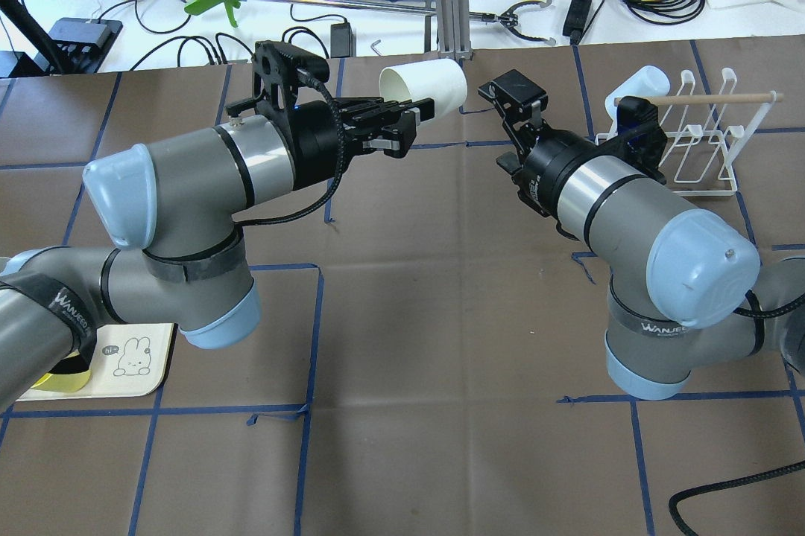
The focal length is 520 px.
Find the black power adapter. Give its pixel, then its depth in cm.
(343, 36), 121.6 cm
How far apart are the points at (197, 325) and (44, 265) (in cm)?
13.7
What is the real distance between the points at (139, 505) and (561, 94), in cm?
99.1
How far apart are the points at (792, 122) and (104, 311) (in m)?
1.10
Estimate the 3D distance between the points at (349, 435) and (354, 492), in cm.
7.9
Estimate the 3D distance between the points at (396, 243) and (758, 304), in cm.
59.2
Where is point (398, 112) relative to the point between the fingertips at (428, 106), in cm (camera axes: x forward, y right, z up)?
-4.4, -2.9, -2.0
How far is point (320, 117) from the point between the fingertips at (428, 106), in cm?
15.1
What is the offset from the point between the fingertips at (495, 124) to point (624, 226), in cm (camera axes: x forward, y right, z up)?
-20.0, 8.0, -13.1
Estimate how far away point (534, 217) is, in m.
0.91
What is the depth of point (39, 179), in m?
1.01
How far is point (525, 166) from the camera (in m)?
0.48
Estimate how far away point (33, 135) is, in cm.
105.3
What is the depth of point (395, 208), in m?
0.94
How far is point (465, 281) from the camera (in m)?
0.87
